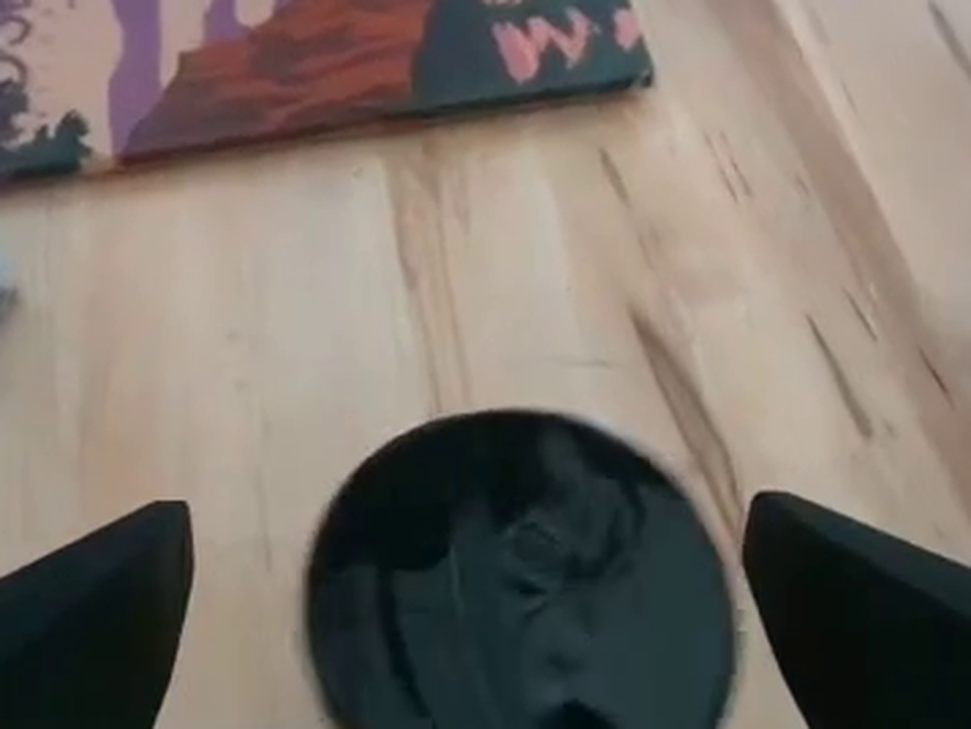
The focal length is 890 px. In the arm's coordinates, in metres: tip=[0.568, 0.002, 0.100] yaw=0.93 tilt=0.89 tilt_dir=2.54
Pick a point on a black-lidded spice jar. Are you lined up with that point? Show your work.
Black-lidded spice jar: pixel (523, 624)
Spot straight below the gripper: (477, 543)
Gap right in the image: about 0.004 m
Gap up in the image: about -0.015 m
Image right, in the arm's axes = (cos(yaw), sin(yaw)) = (cos(0.93), sin(0.93)) = (0.598, 0.802)
Image up, in the arm's axes = (-sin(yaw), cos(yaw)) = (-0.802, 0.598)
Move = gap right * image right + gap up * image up = 0.004 * (0.598, 0.802) + (-0.015) * (-0.802, 0.598) = (0.014, -0.006) m
New position = tip + move = (0.568, 0.002) + (0.014, -0.006) = (0.582, -0.004) m
Distance to move = sqrt(0.014^2 + (-0.006)^2) = 0.015 m
Lined up (within 0.02 m)? 0.015 < 0.02, so yes
